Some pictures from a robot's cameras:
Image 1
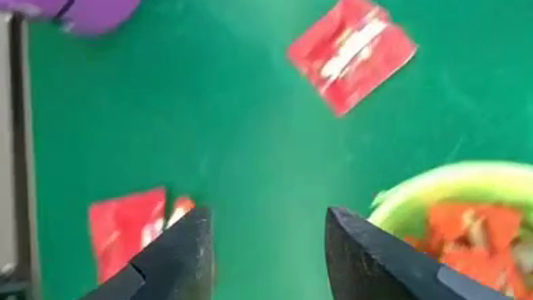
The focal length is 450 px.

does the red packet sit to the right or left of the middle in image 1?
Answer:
Right.
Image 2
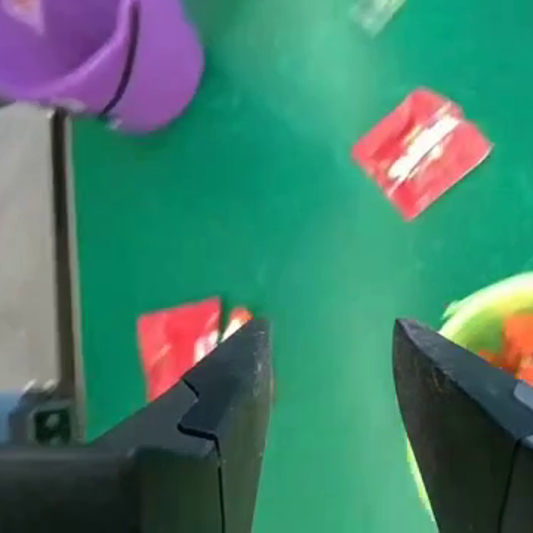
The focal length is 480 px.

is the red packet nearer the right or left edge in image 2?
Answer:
Right.
